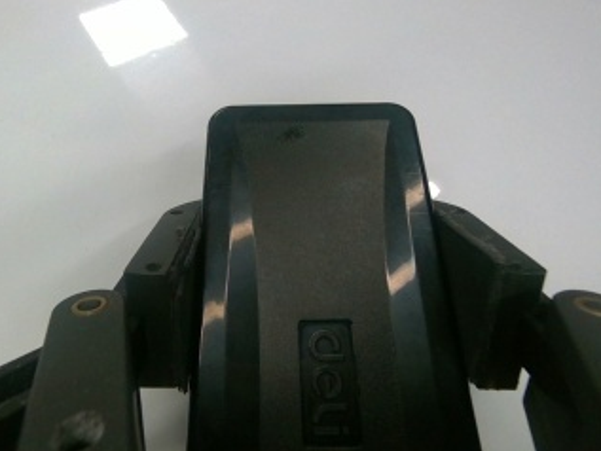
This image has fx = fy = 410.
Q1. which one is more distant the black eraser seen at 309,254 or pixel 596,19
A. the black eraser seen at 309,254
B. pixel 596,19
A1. B. pixel 596,19

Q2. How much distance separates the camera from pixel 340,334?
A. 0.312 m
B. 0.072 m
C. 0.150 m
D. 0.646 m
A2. B. 0.072 m

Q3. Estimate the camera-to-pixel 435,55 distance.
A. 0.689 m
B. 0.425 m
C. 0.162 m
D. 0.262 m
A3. C. 0.162 m

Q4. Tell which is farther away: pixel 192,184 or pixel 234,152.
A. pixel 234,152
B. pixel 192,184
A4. B. pixel 192,184

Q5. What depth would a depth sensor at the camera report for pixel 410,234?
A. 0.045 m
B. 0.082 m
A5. B. 0.082 m

